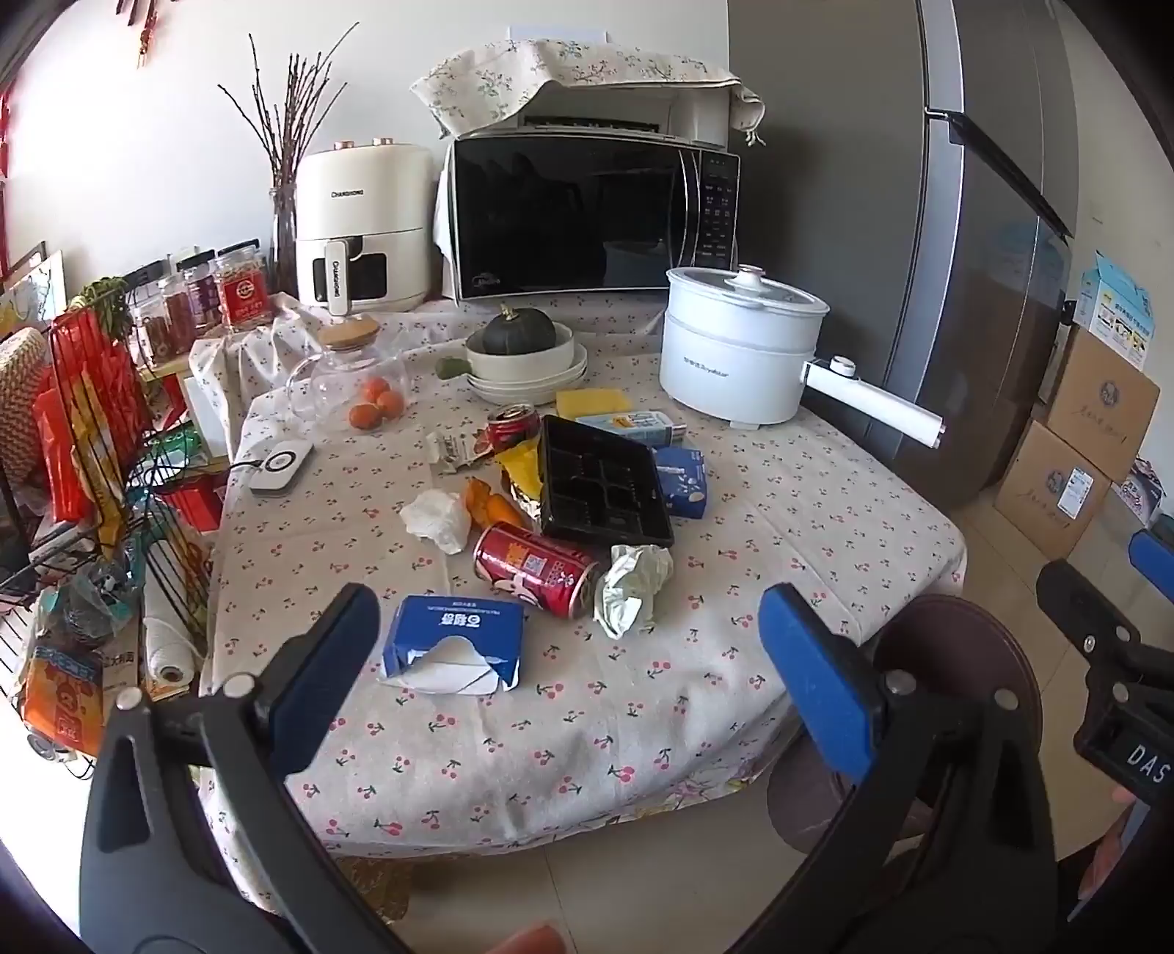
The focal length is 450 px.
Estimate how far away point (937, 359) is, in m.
0.490
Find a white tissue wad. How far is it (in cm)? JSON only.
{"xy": [439, 518], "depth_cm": 36.8}
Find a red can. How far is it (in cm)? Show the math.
Pixel: (534, 567)
Opposite edges: (521, 599), (546, 539)
Span in pixels = √((546 - 521)² + (599 - 539)²) = 65 px
Actual span ≈ 4.8 cm
Depth = focal length · actual span / span in pixels = 450 · 4.8 / 65 = 33.2 cm
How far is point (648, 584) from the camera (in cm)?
30.5
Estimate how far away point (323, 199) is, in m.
0.534
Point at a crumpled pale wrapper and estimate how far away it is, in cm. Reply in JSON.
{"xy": [629, 588], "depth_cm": 29.2}
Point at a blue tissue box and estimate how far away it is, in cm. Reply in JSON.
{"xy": [456, 644], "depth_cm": 28.5}
